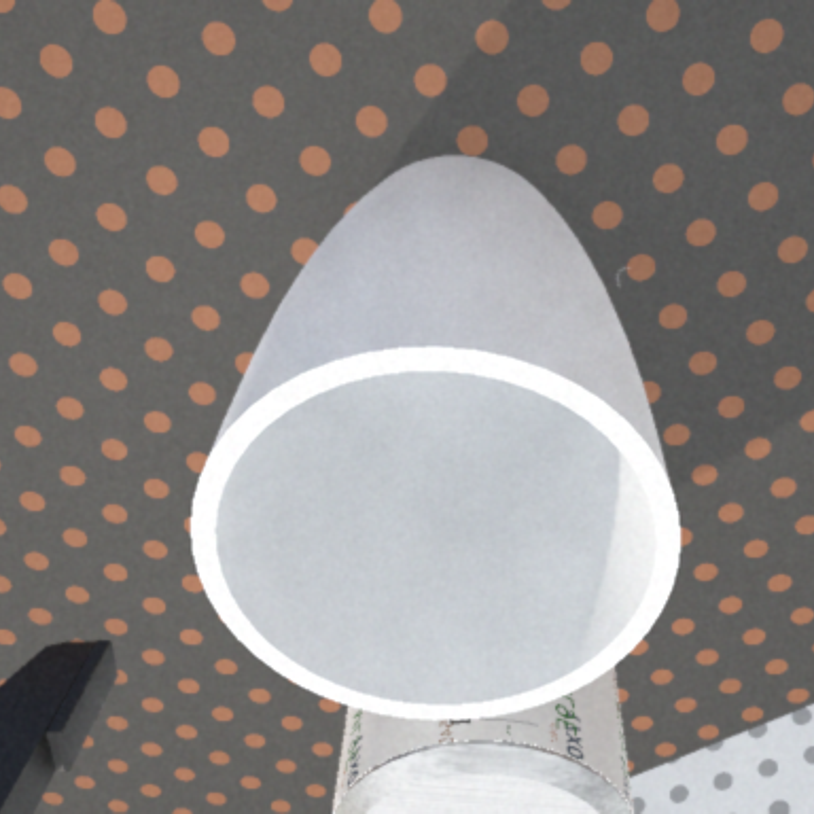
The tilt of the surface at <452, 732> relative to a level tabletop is 89 deg.
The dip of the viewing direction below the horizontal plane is 56 deg.
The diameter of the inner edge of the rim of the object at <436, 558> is 7.5 centimetres.
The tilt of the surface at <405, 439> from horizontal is 83 deg.
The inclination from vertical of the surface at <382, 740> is 0 deg.
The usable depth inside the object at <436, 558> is 11.7 centimetres.
